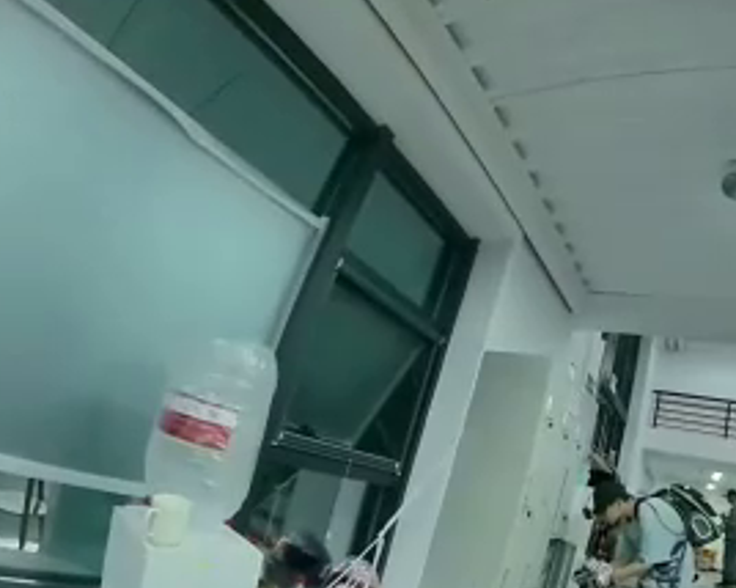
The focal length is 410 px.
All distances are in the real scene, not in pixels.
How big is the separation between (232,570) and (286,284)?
44.00 inches

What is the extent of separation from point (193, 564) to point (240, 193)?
1236 millimetres

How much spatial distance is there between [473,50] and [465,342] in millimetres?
1432

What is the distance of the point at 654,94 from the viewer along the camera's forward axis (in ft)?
4.86

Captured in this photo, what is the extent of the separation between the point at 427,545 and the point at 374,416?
766mm

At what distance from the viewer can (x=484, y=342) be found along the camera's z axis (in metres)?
2.16

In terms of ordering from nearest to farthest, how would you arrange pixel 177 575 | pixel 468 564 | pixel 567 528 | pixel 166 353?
pixel 177 575
pixel 166 353
pixel 468 564
pixel 567 528

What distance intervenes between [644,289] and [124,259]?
3087 millimetres

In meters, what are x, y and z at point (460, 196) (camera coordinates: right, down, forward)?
(0.480, -0.542, 2.274)

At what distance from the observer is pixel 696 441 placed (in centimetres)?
414.2

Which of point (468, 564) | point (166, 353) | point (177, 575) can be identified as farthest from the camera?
point (468, 564)

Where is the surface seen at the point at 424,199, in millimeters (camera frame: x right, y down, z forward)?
(295, -527, 2336)

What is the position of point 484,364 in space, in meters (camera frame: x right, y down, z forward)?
(0.601, 0.356, 2.099)

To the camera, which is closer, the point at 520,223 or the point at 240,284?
the point at 240,284

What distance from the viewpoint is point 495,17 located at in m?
1.58

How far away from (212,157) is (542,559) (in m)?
2.37

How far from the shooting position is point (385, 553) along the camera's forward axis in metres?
1.89

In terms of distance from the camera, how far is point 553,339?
9.473 ft

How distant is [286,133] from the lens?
1834mm

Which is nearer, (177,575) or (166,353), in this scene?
(177,575)

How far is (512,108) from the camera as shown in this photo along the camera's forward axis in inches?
76.67

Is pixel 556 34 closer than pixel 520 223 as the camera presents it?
Yes

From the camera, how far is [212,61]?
157.9 centimetres
